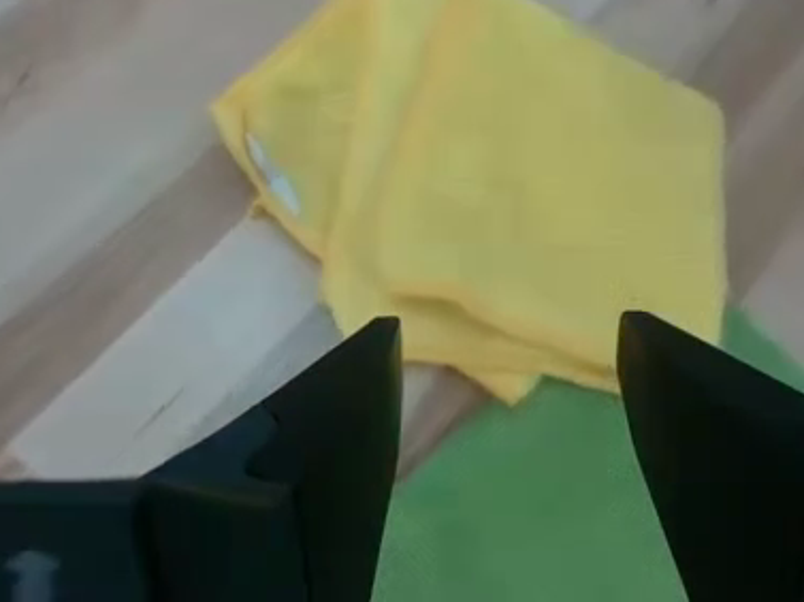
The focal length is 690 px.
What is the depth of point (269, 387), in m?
0.254
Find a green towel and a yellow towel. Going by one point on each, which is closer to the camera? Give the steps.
Green towel: pixel (525, 524), depth: about 25.3 cm
Yellow towel: pixel (476, 161), depth: about 28.1 cm
Depths: 25.3 < 28.1
Answer: green towel
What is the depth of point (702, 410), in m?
0.078
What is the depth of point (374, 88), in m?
0.287
